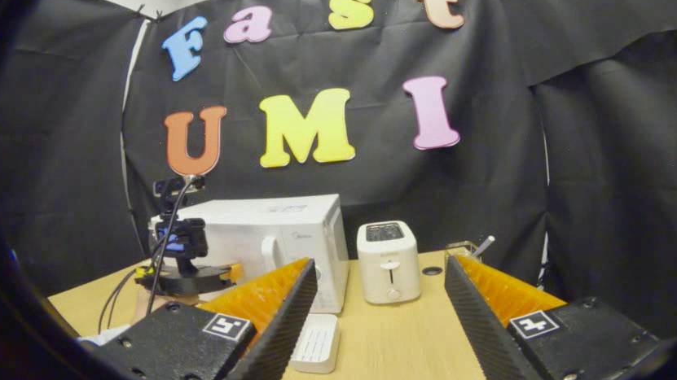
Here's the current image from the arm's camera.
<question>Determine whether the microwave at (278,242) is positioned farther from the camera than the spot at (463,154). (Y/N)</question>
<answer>N</answer>
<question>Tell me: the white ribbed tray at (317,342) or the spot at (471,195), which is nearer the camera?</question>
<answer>white ribbed tray at (317,342)</answer>
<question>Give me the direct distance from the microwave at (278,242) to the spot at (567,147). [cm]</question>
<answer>91.5</answer>
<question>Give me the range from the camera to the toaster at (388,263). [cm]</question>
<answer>51.9</answer>
